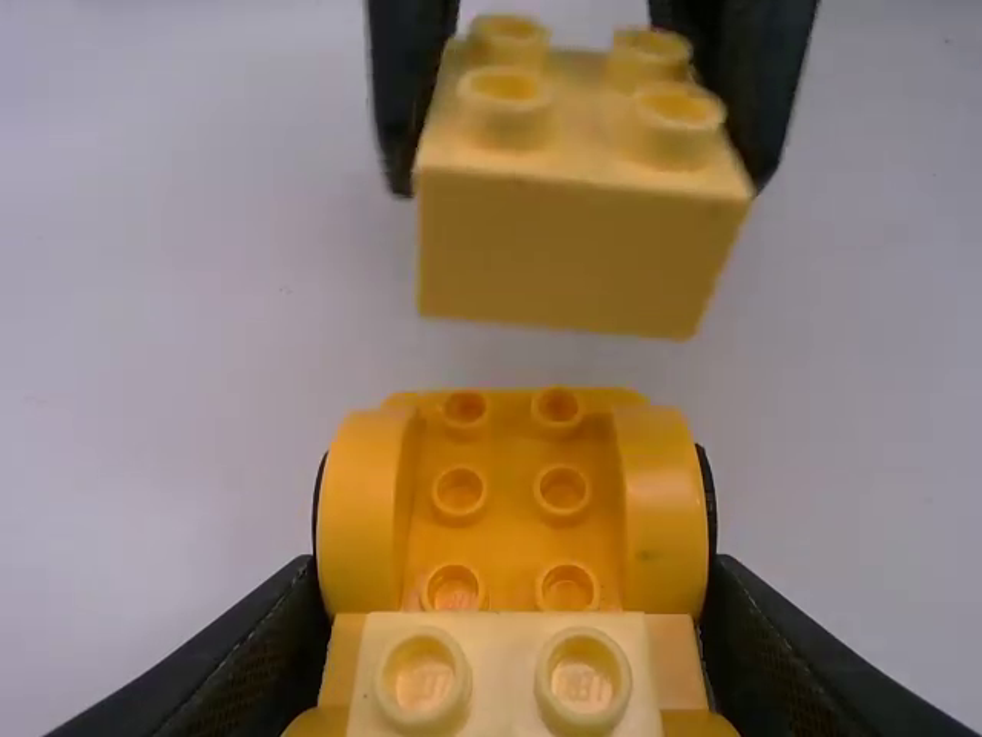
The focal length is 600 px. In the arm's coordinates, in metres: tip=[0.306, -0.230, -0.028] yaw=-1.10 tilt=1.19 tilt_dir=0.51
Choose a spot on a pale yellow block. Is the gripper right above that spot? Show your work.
Pale yellow block: pixel (499, 673)
Going straight down, the gripper lands at: (507, 591)
Error right in the picture ≈ 0.002 m
Error up in the picture ≈ -0.020 m
Picture right, in the arm's axes = (cos(yaw), sin(yaw)) = (cos(-1.10), sin(-1.10)) = (0.454, -0.891)
Picture up, in the arm's axes = (-sin(yaw), cos(yaw)) = (0.891, 0.454)
Move = error right × picture right + error up × picture up = 0.002 × (0.454, -0.891) + (-0.020) × (0.891, 0.454) = (-0.017, -0.011) m
New position = tip + move = (0.306, -0.230) + (-0.017, -0.011) = (0.289, -0.241) m
Length of the move = √((-0.017)² + (-0.011)²) = 0.02025 m
Lined up (within 0.02 m)? 0.02025 ≥ 0.02, so no
